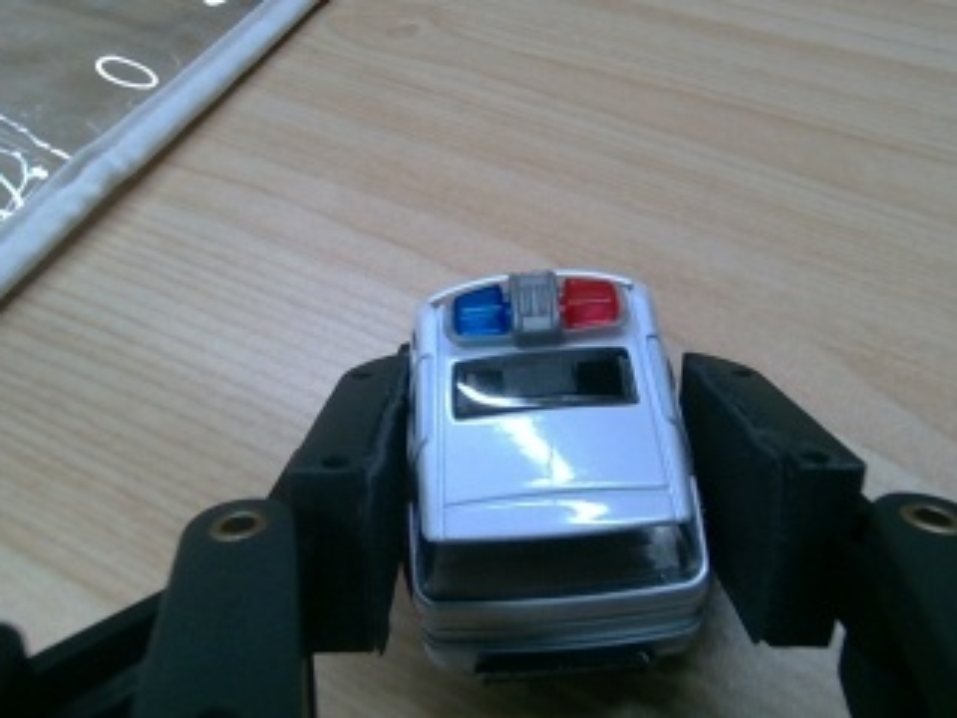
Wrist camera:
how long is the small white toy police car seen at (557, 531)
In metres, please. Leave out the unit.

0.050

